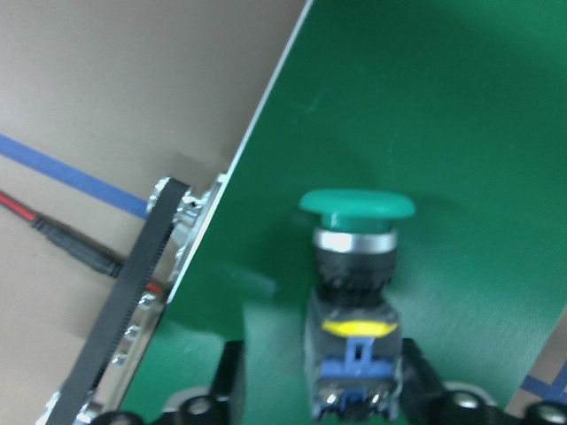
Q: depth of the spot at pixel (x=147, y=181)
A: 0.222 m.
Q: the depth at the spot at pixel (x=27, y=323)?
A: 0.229 m.
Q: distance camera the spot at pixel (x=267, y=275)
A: 0.161 m.
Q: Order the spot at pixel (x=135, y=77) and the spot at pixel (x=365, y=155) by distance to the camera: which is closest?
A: The spot at pixel (x=365, y=155).
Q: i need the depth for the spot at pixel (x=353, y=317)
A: 0.140 m.
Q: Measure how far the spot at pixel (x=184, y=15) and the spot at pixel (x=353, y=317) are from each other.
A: 0.172 m.
